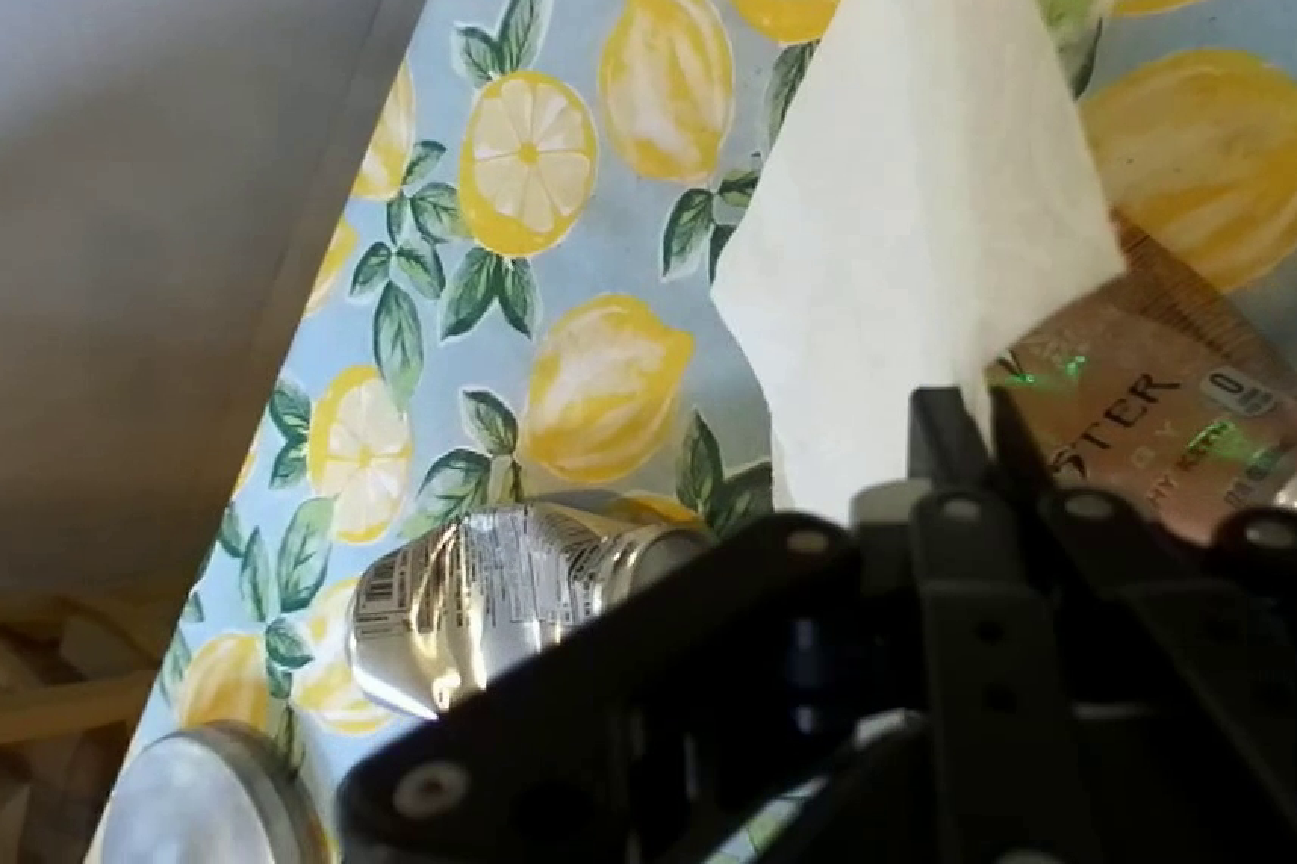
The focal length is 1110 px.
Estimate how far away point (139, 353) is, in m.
1.536
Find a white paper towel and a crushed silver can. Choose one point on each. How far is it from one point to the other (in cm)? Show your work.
White paper towel: pixel (920, 241), depth ≈ 17.6 cm
Crushed silver can: pixel (510, 574), depth ≈ 39.0 cm
Offset in the image plane ≈ 15.3 cm
Depth offset = 39.0 − 17.6 = 21.4 cm
Distance = √(offset in the image plane² + depth offset²) = √(15.3² + 21.4²) = 26.3 cm
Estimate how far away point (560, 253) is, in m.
0.434
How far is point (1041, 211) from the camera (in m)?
0.172
